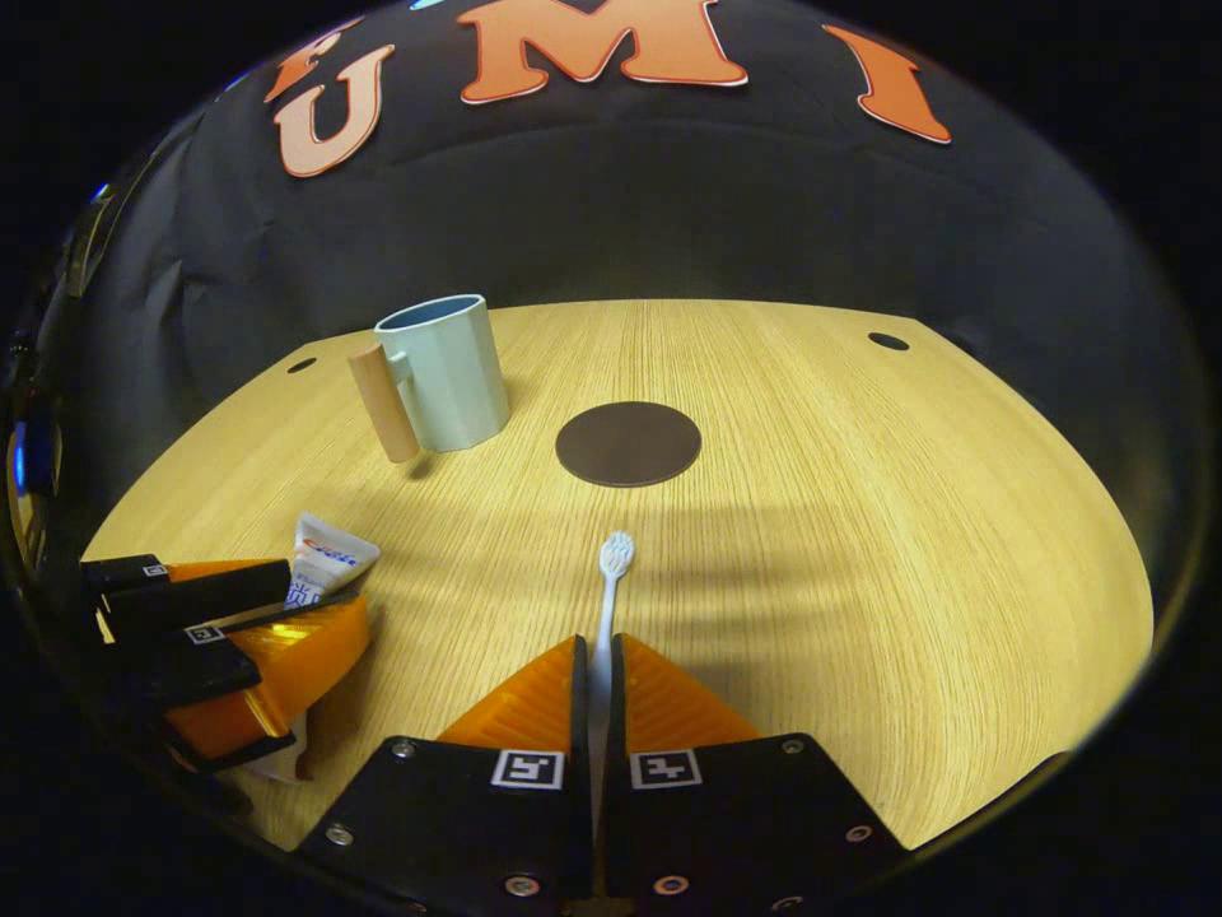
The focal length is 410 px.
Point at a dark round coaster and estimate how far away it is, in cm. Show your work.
Pixel: (632, 441)
Edges: (556, 443), (700, 443)
Apparent span = 700 - 556 = 144 px
Real span ≈ 9.2 cm
Depth = focal length · real span / apparent span = 410 · 9.2 / 144 = 26.2 cm
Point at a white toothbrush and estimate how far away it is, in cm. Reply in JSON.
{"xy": [620, 545], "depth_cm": 18.9}
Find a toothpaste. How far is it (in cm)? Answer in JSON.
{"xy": [337, 555], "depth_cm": 17.8}
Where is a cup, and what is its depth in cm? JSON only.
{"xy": [428, 373], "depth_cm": 21.9}
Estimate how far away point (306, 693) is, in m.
0.10
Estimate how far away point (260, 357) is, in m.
0.50
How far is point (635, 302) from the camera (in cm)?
50.2
